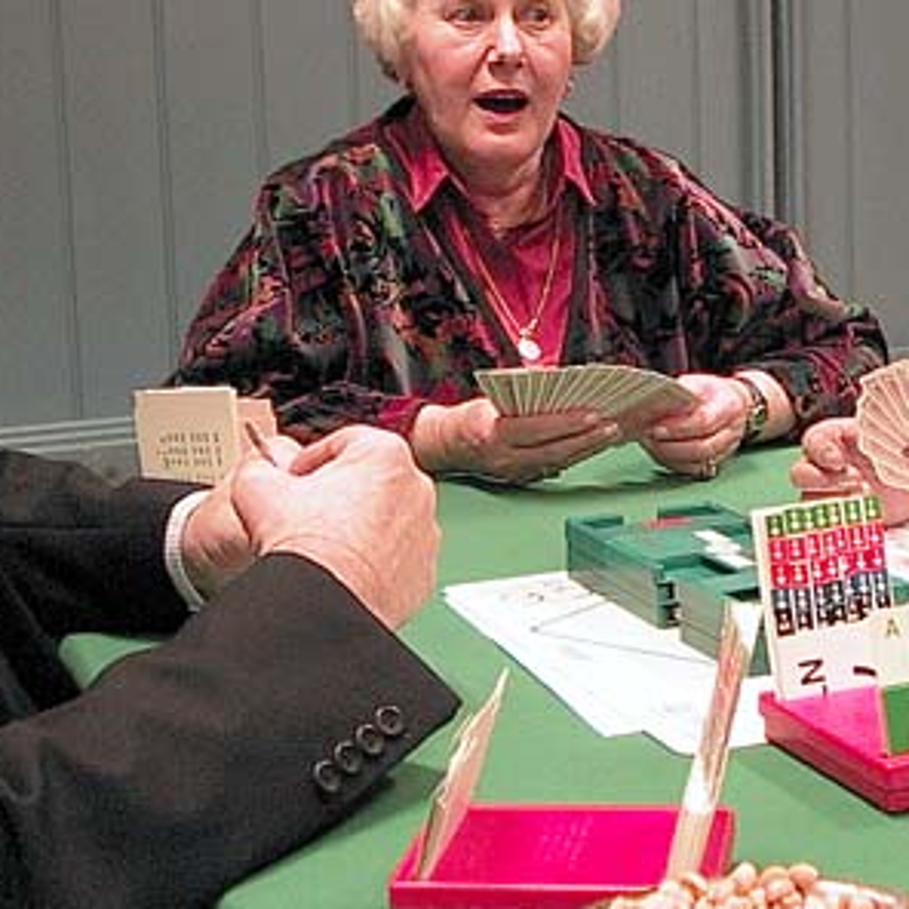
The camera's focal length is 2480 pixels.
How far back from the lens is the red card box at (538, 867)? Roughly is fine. Somewhere near 92 cm.
